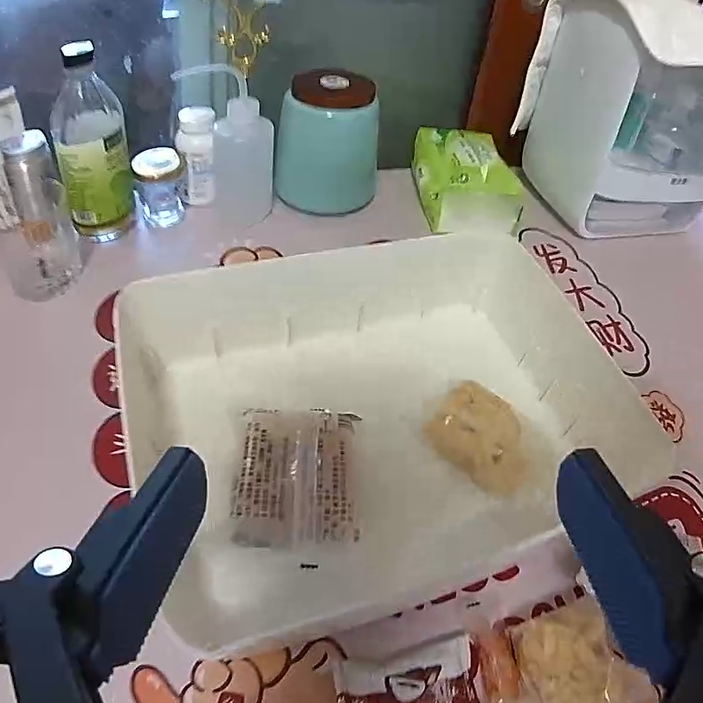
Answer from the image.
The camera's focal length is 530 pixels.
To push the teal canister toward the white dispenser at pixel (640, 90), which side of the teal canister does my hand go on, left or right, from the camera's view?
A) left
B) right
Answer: A)
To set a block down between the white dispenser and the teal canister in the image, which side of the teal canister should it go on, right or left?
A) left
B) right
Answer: B)
